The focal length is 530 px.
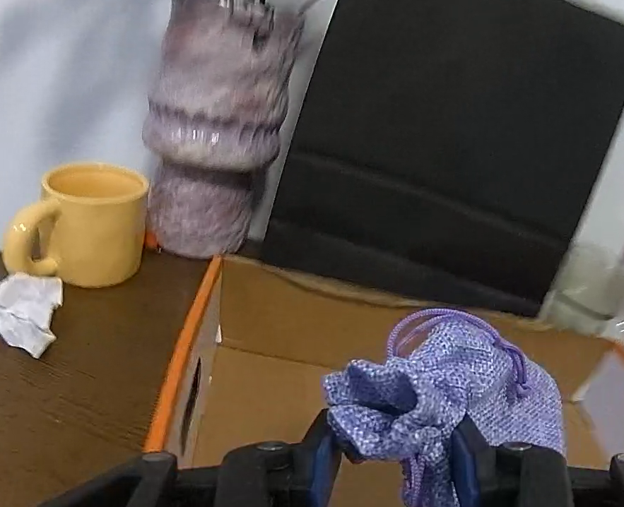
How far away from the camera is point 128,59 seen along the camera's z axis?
0.570 meters

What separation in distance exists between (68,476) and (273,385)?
15.8 centimetres

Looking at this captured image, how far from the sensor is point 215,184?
488 mm

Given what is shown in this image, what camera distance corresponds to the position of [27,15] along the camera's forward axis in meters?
0.574

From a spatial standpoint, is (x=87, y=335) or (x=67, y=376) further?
(x=87, y=335)

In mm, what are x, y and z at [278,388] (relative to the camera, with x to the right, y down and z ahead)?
(-25, 93, 358)

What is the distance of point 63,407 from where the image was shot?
11.63 inches

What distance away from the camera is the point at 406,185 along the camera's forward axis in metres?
0.439

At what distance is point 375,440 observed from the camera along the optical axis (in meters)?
0.123

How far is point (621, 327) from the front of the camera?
1.689 ft

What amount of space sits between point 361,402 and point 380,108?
13.14 inches

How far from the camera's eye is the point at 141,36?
55.8cm

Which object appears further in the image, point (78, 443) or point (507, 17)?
point (507, 17)

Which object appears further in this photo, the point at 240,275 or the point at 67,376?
the point at 240,275

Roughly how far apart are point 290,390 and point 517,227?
23.4cm

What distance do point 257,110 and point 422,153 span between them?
0.487 feet

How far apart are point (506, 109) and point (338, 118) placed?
0.139 metres

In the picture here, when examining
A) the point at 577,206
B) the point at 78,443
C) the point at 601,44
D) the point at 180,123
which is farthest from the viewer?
the point at 180,123

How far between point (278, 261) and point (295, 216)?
0.149 ft

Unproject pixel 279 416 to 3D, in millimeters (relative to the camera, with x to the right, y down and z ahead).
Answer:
(-23, 106, 334)

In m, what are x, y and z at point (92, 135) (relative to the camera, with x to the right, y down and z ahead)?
(-0.278, -0.149, 0.611)

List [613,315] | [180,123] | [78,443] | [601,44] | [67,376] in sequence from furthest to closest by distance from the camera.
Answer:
[613,315] → [180,123] → [601,44] → [67,376] → [78,443]

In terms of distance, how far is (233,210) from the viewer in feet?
1.675
